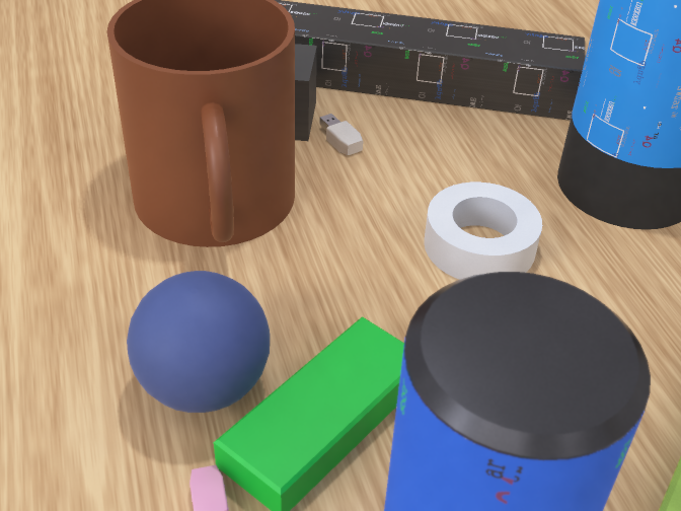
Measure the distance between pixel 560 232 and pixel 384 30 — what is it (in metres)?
0.173

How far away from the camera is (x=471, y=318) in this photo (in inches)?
9.63

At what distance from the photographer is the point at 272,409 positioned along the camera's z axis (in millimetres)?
349

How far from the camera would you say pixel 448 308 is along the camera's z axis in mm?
247

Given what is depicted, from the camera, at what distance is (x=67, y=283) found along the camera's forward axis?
423 mm

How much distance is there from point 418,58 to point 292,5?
0.093m

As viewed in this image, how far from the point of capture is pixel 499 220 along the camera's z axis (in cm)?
45.7

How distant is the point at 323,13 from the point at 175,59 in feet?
0.434

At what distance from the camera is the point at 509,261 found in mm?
424

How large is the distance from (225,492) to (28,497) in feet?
0.244

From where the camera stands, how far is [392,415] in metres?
0.372

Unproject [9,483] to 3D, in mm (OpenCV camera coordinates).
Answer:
(-126, 87, 342)

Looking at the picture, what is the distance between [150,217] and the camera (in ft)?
1.464

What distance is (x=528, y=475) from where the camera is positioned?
0.221 m

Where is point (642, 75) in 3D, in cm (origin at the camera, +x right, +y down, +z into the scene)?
(14.1, -8.4, 41.3)

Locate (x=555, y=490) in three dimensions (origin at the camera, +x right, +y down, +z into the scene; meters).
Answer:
(0.055, 0.060, 0.226)
